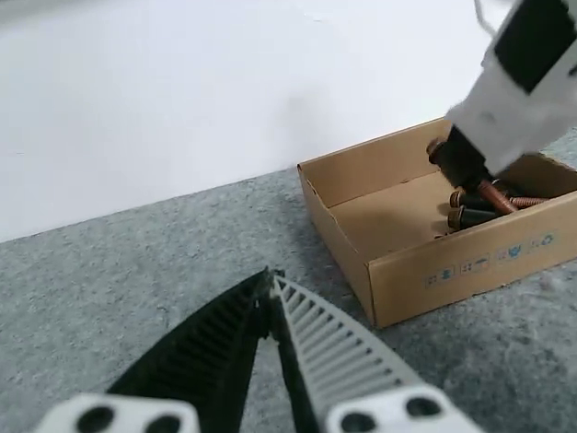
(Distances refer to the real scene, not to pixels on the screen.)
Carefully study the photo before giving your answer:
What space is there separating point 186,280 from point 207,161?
0.159 m

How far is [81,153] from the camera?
0.433 metres

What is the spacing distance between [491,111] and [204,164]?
319mm

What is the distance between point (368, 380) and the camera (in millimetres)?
86

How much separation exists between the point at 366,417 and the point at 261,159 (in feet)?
1.293

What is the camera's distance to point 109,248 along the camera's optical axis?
0.407m

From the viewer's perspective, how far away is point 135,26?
0.376 metres

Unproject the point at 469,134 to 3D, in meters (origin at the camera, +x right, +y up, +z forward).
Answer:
(0.091, 0.042, 0.210)

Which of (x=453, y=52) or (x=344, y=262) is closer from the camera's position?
(x=344, y=262)

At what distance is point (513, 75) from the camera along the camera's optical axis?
17.1 centimetres

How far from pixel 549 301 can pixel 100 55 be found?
1.338ft

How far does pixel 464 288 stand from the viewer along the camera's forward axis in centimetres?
25.0

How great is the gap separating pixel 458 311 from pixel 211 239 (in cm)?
21.8

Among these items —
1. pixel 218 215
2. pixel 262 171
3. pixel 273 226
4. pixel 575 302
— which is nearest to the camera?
pixel 575 302

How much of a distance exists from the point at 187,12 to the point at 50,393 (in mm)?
323

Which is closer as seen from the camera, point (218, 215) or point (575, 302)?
point (575, 302)

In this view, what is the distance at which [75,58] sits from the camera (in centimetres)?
38.5

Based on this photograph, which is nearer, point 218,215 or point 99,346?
point 99,346

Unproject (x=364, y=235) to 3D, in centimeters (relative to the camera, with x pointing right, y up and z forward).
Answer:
(6.1, -1.5, 32.9)

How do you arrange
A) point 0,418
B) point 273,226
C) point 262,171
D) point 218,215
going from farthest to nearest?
1. point 262,171
2. point 218,215
3. point 273,226
4. point 0,418

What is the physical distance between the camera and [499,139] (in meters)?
0.195

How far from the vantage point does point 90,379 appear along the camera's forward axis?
10.74 inches

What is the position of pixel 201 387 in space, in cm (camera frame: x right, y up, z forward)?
(-1.8, -3.5, 8.6)
